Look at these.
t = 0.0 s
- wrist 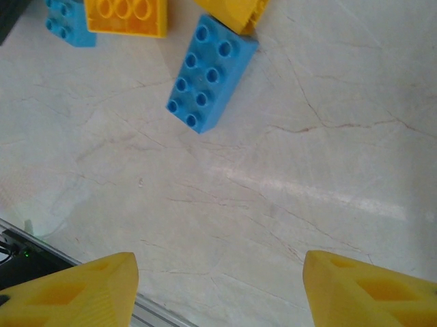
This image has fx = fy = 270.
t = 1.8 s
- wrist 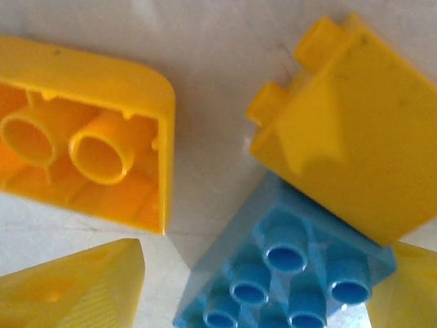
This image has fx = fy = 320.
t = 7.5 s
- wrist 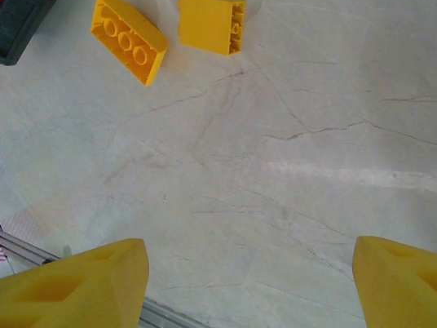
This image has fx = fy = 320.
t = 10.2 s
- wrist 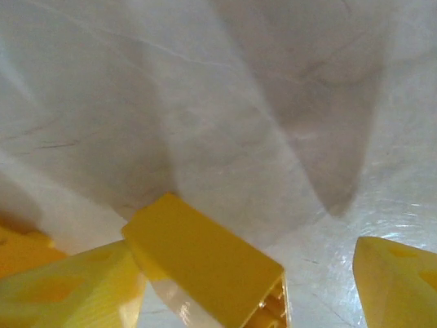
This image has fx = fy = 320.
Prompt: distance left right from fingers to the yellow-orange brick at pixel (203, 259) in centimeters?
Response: Left 1.1 centimeters.

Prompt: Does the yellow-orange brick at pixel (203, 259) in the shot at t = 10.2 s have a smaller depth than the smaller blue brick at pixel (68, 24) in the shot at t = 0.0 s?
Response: Yes.

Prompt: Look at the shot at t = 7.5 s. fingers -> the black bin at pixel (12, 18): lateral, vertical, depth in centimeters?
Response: Left 19.1 centimeters, up 4.2 centimeters, forward 20.4 centimeters.

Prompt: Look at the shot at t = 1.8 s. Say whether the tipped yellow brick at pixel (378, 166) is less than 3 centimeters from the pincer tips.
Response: No.

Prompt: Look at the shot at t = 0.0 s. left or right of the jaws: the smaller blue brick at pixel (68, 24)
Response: Left.

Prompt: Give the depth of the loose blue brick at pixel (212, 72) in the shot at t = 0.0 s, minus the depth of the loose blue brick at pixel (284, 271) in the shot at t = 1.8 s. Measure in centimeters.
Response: 8.5 centimeters.

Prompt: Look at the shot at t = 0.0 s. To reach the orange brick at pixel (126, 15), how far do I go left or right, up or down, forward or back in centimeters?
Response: Left 5.8 centimeters, up 8.3 centimeters, forward 12.4 centimeters.

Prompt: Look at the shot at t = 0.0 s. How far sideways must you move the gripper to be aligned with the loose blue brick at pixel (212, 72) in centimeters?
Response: Left 0.4 centimeters.

